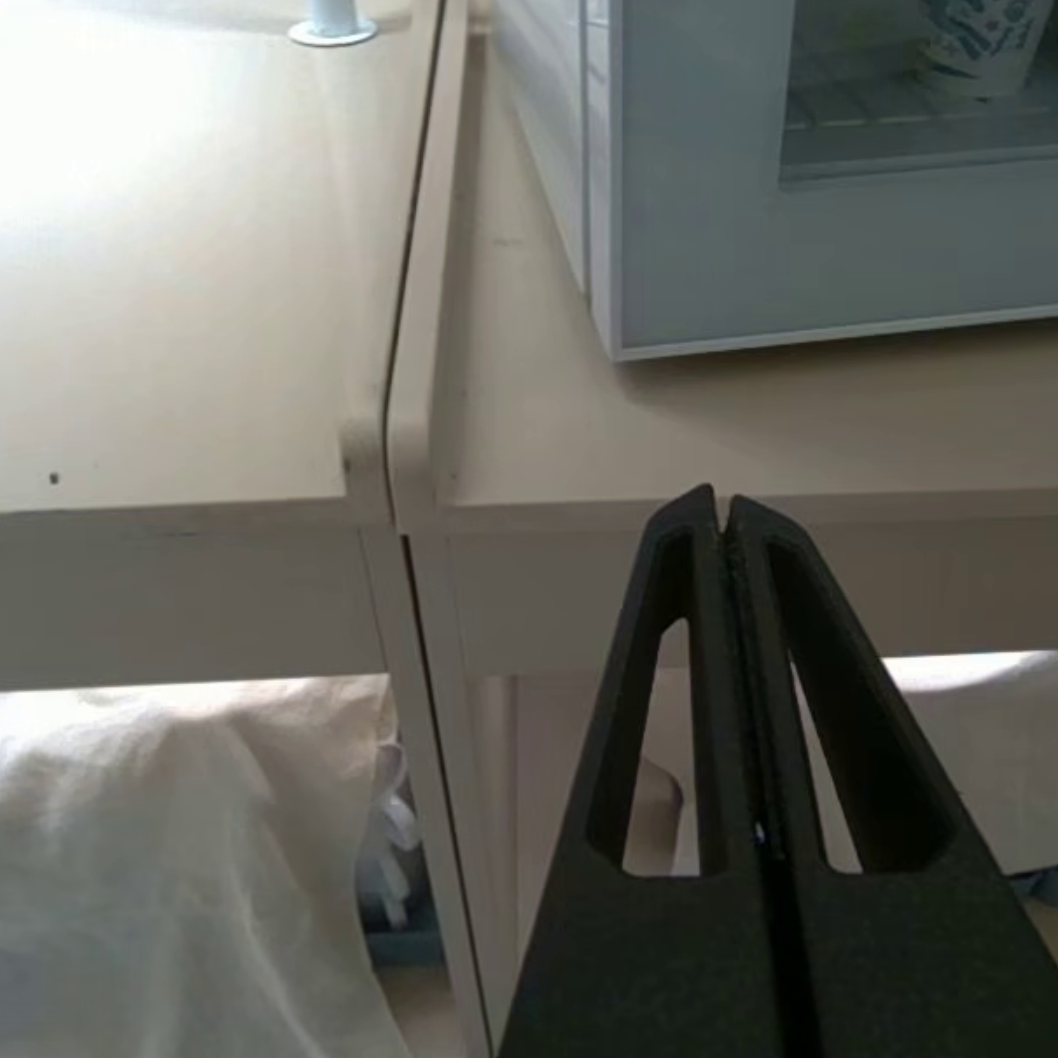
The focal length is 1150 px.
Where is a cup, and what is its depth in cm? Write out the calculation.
Pixel: (976, 9)
Edges: (924, 18), (1048, 18)
Apparent size = 1048 - 924 = 124 px
Physical size ≈ 5.4 cm
Depth = focal length · physical size / apparent size = 1150 · 5.4 / 124 = 50.1 cm
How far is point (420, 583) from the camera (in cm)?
43.2
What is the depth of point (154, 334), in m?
0.47
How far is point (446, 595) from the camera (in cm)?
43.7
